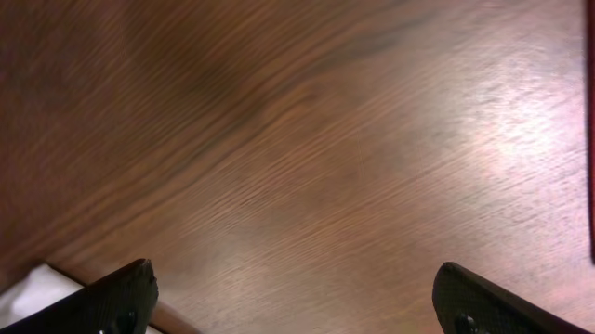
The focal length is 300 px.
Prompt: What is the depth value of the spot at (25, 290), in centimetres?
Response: 22.4 centimetres.

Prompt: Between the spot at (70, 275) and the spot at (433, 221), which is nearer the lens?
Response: The spot at (433, 221).

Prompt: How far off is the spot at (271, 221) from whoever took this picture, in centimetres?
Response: 19.3 centimetres.

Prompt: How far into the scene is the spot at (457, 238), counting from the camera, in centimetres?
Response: 19.7 centimetres.

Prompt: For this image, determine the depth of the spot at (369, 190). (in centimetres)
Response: 18.0 centimetres.

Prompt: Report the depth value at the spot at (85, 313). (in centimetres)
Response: 6.4 centimetres.

